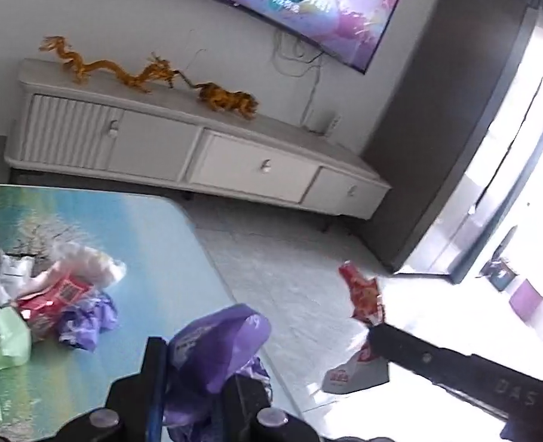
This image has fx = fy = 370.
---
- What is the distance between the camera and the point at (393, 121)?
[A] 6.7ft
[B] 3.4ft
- A
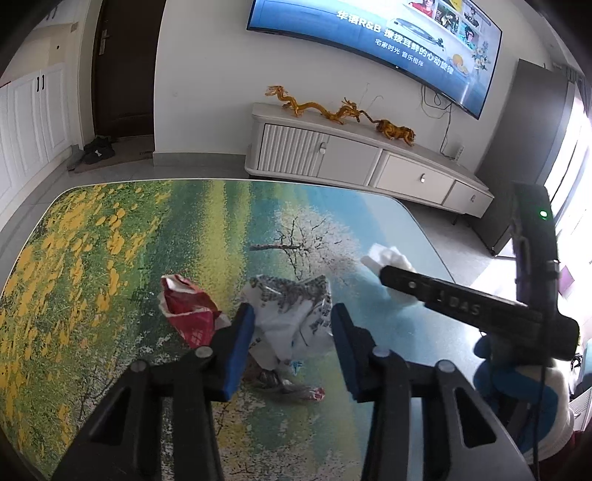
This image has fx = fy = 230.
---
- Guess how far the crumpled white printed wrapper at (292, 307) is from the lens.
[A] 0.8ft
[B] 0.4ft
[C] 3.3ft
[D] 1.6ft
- B
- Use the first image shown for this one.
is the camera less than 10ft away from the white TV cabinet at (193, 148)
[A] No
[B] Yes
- B
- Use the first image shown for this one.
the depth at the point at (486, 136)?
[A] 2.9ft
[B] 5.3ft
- B
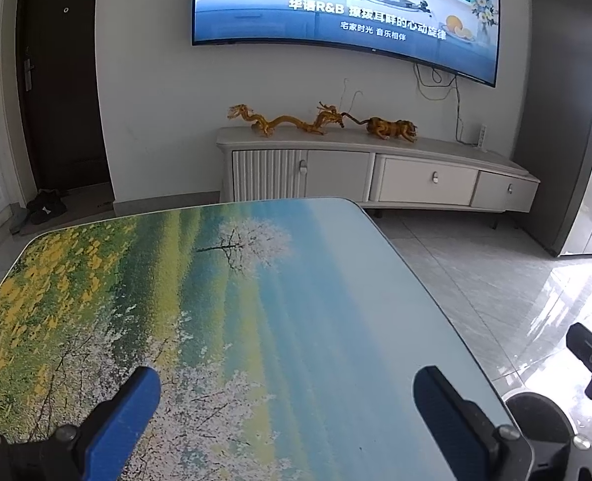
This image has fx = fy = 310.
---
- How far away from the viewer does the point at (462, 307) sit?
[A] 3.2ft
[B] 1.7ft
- A
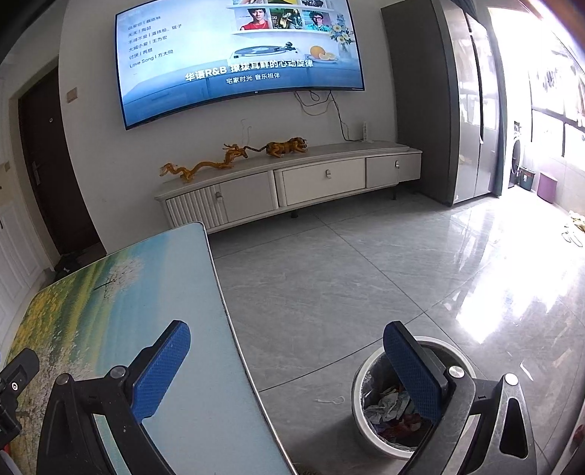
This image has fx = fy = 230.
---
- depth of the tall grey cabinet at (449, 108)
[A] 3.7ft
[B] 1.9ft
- A
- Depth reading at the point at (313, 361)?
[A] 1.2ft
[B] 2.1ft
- B
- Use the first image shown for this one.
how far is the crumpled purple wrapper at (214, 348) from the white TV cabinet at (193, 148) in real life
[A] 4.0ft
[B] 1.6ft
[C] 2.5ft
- A
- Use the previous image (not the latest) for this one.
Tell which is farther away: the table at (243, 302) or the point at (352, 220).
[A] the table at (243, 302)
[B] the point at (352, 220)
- B
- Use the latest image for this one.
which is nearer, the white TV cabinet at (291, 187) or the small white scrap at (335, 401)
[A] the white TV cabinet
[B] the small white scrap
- B
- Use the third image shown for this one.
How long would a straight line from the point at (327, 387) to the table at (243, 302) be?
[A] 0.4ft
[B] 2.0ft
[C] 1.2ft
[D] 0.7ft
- A
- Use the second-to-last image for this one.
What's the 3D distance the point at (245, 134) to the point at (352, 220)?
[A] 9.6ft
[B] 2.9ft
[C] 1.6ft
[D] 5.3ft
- B
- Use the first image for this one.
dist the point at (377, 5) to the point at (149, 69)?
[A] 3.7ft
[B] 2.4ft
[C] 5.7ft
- A
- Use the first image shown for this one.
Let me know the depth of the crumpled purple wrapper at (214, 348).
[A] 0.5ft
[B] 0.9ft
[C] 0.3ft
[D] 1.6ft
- C
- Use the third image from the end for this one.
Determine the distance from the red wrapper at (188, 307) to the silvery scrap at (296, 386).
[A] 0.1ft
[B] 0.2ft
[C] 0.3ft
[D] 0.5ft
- C
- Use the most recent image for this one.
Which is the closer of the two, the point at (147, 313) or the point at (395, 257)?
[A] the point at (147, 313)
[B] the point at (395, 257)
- A
